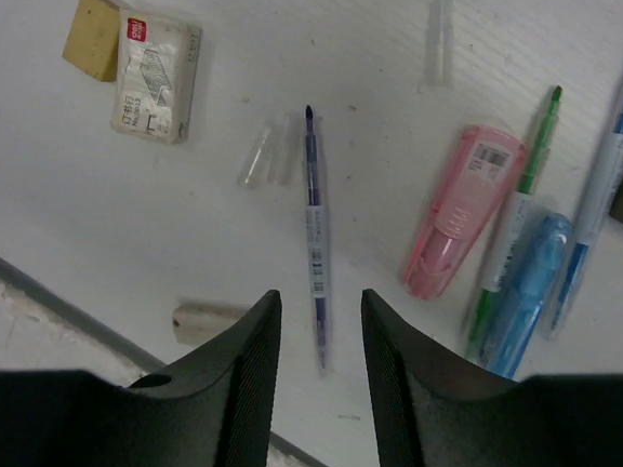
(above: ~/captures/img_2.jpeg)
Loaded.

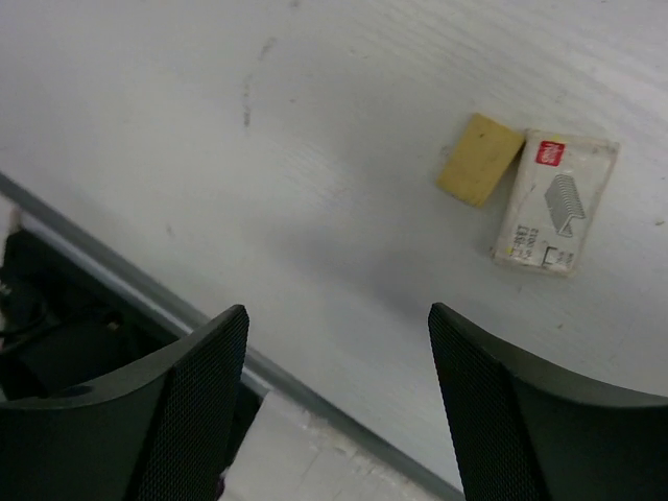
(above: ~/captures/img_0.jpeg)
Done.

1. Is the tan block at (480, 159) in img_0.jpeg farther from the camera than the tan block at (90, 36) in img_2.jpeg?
Nope.
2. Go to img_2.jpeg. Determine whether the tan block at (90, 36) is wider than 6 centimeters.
Nope.
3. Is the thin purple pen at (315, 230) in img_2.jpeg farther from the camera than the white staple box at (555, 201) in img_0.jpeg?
Yep.
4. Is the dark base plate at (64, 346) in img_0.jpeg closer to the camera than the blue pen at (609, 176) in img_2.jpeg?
Nope.
